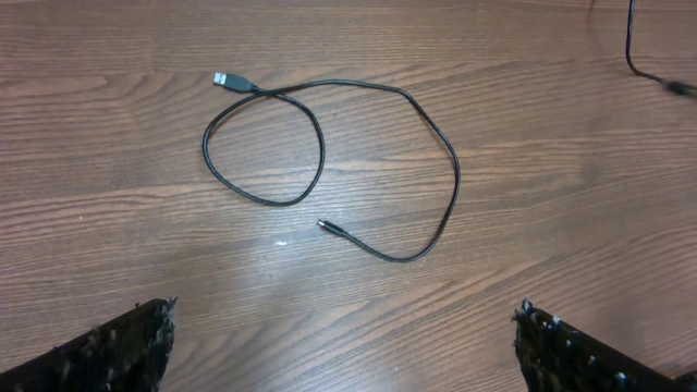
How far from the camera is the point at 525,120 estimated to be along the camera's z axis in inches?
19.76

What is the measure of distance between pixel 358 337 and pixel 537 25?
20.50 inches

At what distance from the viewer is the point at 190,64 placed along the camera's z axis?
0.394 metres

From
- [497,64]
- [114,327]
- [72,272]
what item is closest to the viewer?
[114,327]

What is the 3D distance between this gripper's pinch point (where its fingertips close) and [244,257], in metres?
0.306

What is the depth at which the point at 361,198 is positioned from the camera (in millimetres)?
421

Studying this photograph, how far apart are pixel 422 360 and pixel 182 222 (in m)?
0.310

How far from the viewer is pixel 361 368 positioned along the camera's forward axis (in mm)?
392

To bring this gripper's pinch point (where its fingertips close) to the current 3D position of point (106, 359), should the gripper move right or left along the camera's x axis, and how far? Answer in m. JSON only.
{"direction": "left", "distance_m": 0.047}

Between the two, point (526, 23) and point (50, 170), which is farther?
point (526, 23)

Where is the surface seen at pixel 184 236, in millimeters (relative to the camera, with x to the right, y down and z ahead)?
(-171, 42, 366)

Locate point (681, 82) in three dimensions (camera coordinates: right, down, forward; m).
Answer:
(0.566, -0.195, 0.599)

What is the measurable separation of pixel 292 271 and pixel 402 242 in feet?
0.441

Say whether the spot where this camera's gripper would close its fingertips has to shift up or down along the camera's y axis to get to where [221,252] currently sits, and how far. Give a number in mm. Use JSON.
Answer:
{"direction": "down", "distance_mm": 25}

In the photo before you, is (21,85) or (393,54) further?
(393,54)

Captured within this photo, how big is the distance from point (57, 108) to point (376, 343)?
0.417m

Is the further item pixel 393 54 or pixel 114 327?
pixel 393 54

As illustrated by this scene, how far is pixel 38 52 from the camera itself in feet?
1.172

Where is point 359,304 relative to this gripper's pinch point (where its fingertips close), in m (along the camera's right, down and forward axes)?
(0.012, 0.089, 0.307)

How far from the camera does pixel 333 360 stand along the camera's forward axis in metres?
0.386

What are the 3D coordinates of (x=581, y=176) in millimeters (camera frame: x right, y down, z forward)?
(337, -28, 512)

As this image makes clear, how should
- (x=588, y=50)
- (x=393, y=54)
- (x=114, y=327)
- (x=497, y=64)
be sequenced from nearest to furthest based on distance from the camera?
1. (x=114, y=327)
2. (x=393, y=54)
3. (x=497, y=64)
4. (x=588, y=50)

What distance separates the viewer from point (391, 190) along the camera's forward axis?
1.420ft

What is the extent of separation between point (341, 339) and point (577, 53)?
0.551 m

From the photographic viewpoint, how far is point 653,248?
528 millimetres

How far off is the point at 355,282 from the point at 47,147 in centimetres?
34.4

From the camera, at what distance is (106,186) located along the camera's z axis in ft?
1.162
